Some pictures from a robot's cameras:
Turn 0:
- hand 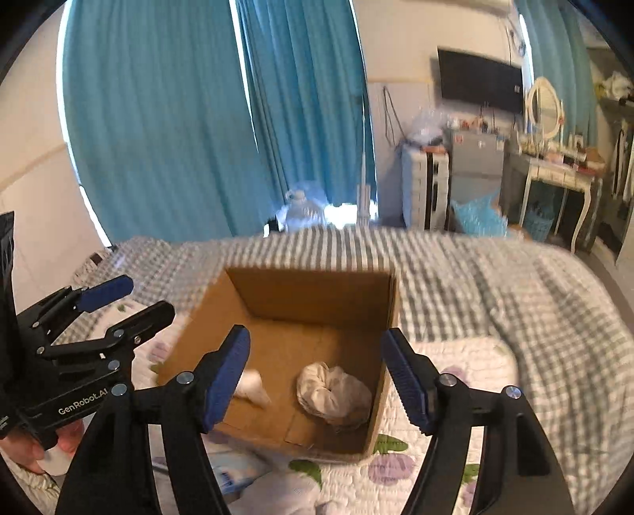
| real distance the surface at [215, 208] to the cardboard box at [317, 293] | 135 centimeters |
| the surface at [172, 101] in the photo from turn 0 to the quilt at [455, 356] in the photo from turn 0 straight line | 153 centimeters |
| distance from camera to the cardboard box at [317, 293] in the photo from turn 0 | 29 centimeters |
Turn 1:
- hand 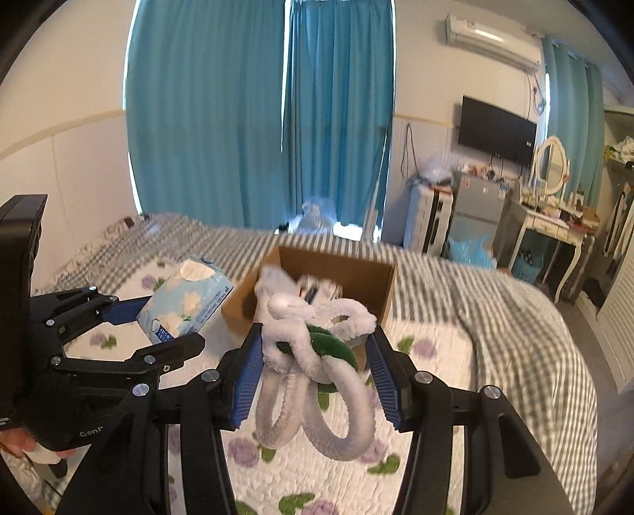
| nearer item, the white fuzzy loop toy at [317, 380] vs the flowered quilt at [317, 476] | the white fuzzy loop toy |
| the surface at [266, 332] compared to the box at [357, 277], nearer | the surface at [266, 332] |
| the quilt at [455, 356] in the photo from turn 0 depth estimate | 27 centimeters |
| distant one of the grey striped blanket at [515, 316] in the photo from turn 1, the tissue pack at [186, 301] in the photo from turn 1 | the grey striped blanket |
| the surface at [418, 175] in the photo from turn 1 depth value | 180 centimeters |
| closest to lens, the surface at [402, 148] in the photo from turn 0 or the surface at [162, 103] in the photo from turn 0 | the surface at [162, 103] in the photo from turn 0 |
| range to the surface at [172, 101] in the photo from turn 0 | 92 centimeters |
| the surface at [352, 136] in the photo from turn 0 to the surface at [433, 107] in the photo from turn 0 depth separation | 39 centimeters |
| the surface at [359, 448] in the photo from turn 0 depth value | 20 centimeters |
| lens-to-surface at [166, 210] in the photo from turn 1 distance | 104 centimeters |
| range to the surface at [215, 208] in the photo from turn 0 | 142 centimeters |
